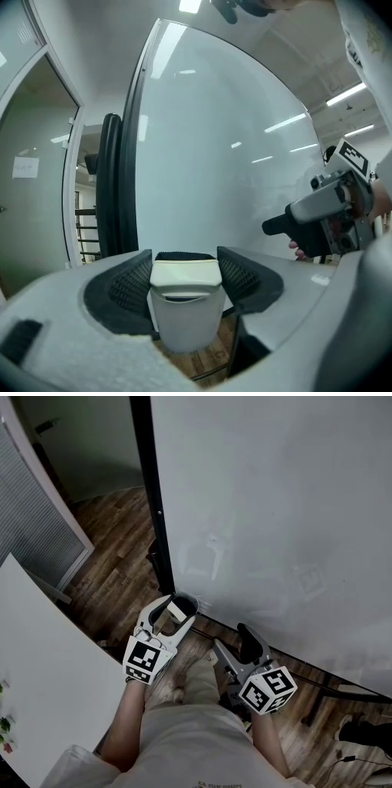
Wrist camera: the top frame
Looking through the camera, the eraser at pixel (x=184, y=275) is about 6.9 centimeters away.
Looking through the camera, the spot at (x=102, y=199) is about 8.9 centimeters away.
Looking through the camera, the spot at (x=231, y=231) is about 16.5 centimeters away.
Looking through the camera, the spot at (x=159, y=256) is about 7.9 centimeters away.
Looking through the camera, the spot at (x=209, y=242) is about 14.8 centimeters away.
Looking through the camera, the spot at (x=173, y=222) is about 12.9 centimeters away.
